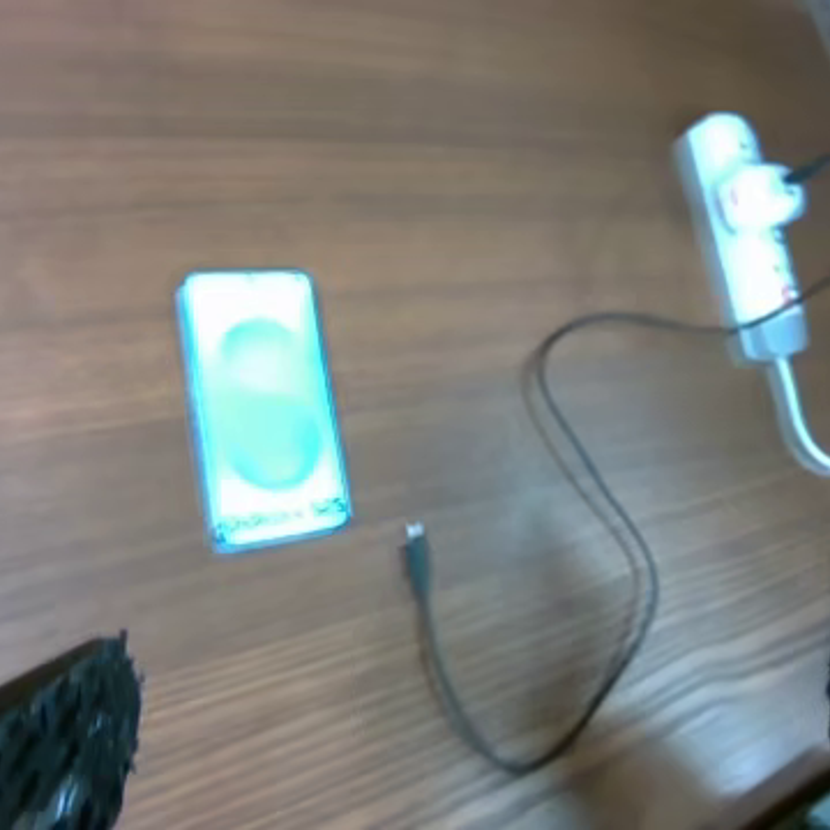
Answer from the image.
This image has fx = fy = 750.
1. Tell me whether the phone is left or right of the end effector.
left
2. How far ahead of your fingertips is the phone, counting only the way the gripper faces, in cm? Roughly is fine.
29 cm
